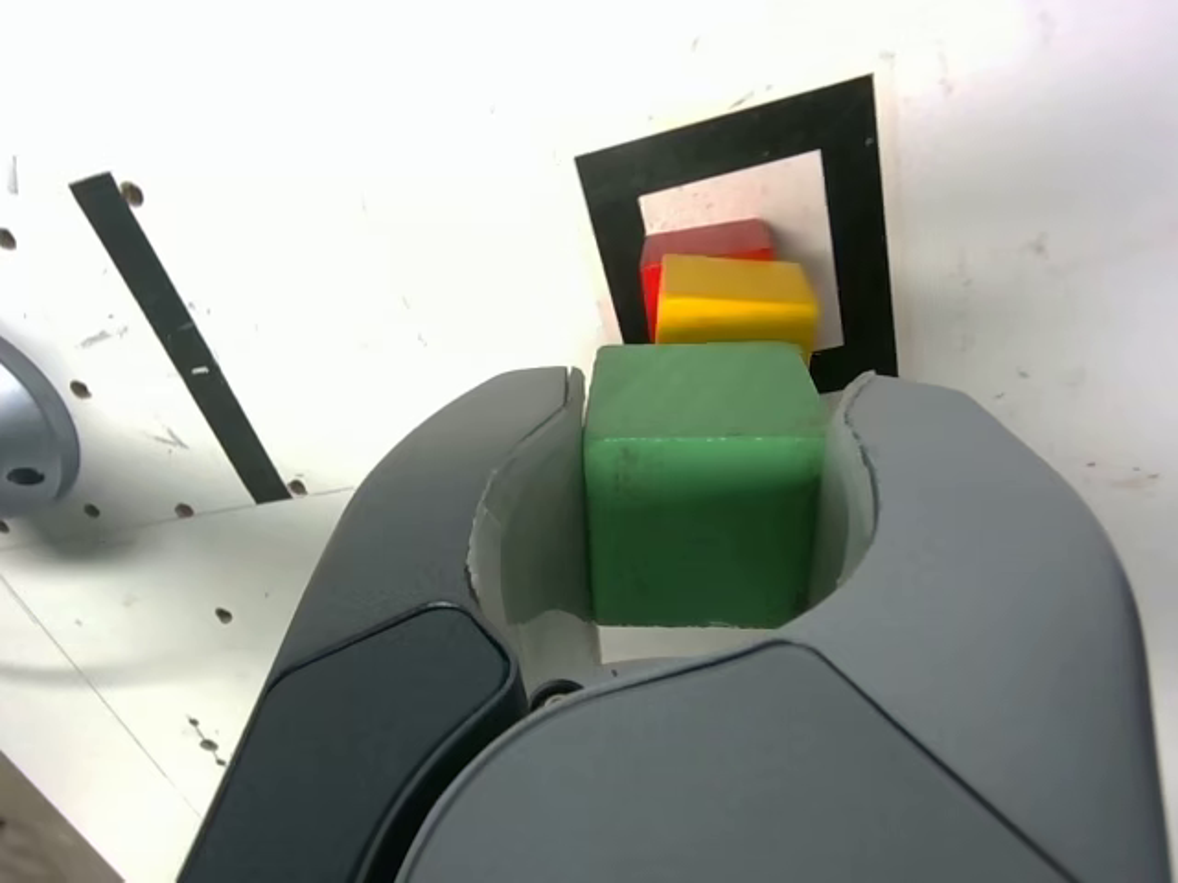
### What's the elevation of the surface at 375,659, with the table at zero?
21.1 cm

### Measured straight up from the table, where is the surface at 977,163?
0.0 cm

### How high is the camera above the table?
25.8 cm

